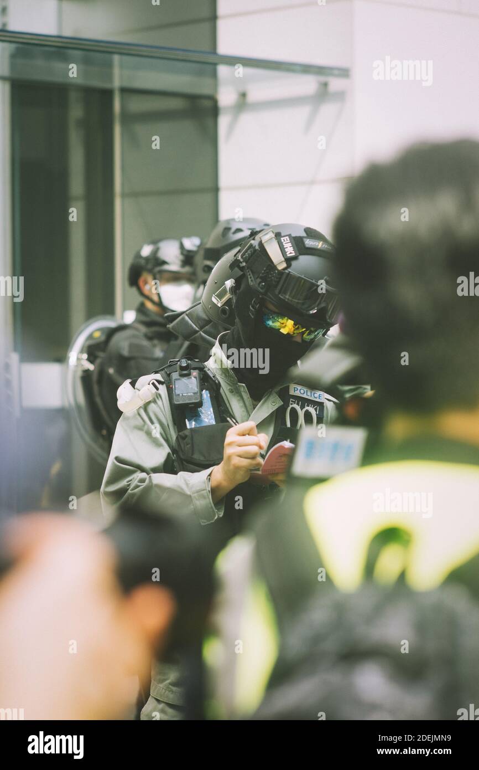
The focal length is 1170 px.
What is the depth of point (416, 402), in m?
1.588
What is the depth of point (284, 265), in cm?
234.1
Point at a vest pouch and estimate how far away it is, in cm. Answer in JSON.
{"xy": [200, 446], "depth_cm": 238.1}
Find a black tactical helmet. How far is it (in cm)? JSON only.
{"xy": [277, 277], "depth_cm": 234.2}
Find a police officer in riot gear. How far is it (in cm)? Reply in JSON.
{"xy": [228, 401], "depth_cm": 245.2}
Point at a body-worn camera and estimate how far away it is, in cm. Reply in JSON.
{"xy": [186, 385], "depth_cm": 240.6}
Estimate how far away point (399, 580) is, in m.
1.589
